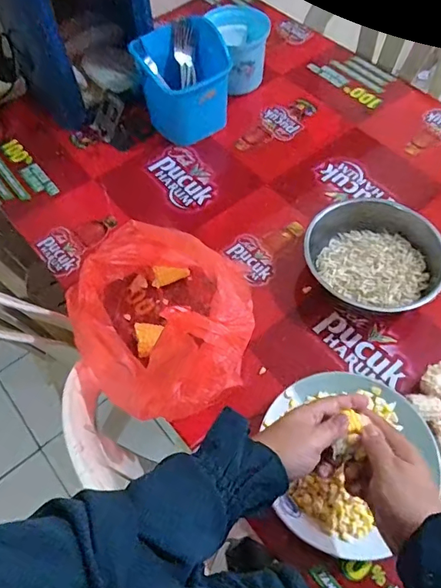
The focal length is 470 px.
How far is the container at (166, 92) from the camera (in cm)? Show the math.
Edge pixels: (166, 23), (202, 140)
True size ≈ 22.2 cm
Size in the image = √((202 − 166)² + (140 − 23)²) = 122 px
Distance = focal length × true size ÷ size in the image = 470 × 22.2 ÷ 122 = 85.5 cm
